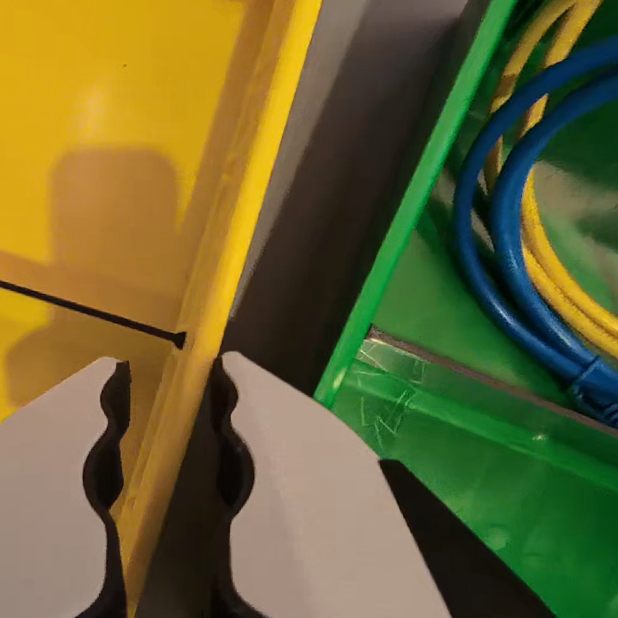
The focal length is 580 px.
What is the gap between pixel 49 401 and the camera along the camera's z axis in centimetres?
10.0

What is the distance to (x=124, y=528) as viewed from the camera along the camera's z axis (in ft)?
0.463

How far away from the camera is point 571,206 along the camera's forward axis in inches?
10.09

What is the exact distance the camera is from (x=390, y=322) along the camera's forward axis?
24.0 centimetres

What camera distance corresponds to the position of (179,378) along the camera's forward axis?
0.439ft

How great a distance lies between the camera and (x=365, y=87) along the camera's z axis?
24.6 cm

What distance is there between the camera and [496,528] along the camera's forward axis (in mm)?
240
